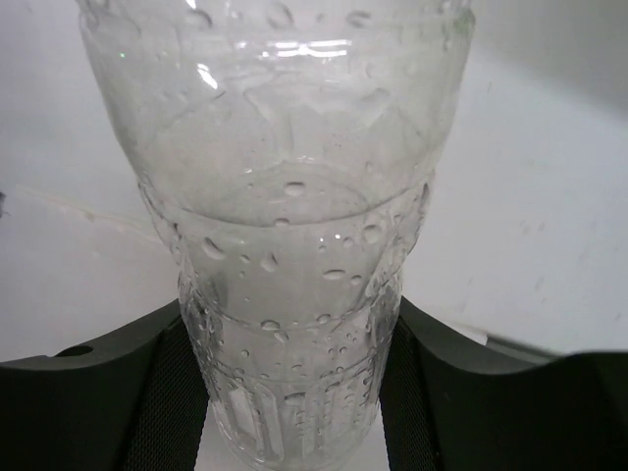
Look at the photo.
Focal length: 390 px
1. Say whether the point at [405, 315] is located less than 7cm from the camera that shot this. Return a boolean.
false
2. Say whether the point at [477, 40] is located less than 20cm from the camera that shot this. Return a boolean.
false
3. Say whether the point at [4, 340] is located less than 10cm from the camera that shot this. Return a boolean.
false
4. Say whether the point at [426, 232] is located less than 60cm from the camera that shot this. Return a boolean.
true
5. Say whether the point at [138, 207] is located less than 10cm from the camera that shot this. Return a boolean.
false
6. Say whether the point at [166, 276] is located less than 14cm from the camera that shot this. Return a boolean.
false
